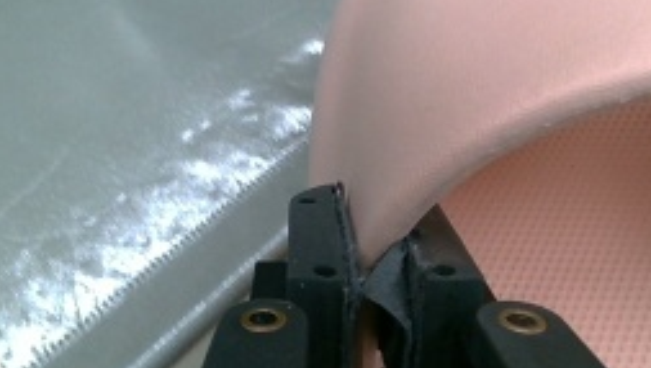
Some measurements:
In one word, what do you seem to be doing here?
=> Grasping
How much greater is the camera distance to pixel column 253, row 168 than to pixel column 503, row 258, in cm? A rough figure will do.
=> 4
Say the depth of pixel column 629, row 16. Report lengths in cm. A rough figure will do.
=> 8
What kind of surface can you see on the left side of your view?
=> There is a shiny, silvery-grey surface with a ridged edge.
Give me the range from the camera to the strap at column 600, row 14. Report lengths in cm. A rough figure will do.
=> 8
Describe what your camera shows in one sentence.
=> Black gripper jaws are closed around the edge of a smooth pink band, with a dimpled pink surface to the right and a shiny silvery surface to the left.
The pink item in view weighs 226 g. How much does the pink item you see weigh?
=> 226 g
